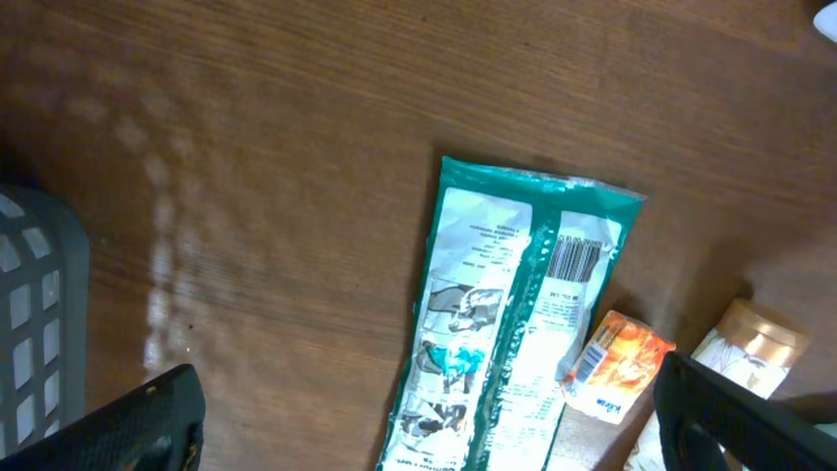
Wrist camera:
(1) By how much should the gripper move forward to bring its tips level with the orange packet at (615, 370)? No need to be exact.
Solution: 16 centimetres
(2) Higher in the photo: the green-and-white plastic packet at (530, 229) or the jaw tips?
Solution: the green-and-white plastic packet at (530, 229)
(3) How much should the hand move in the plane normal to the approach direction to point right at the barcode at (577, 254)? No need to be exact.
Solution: 11 centimetres to the right, 7 centimetres down
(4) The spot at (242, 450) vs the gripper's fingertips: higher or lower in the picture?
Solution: lower
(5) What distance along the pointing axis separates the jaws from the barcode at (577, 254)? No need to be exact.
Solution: 18 centimetres
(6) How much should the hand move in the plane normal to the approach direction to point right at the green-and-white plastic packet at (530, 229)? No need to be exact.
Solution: 7 centimetres to the right, 5 centimetres down
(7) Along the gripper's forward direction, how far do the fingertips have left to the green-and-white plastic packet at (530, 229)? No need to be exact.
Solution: 18 centimetres
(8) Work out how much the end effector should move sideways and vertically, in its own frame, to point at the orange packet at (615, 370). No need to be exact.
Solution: 14 centimetres to the right, 14 centimetres down
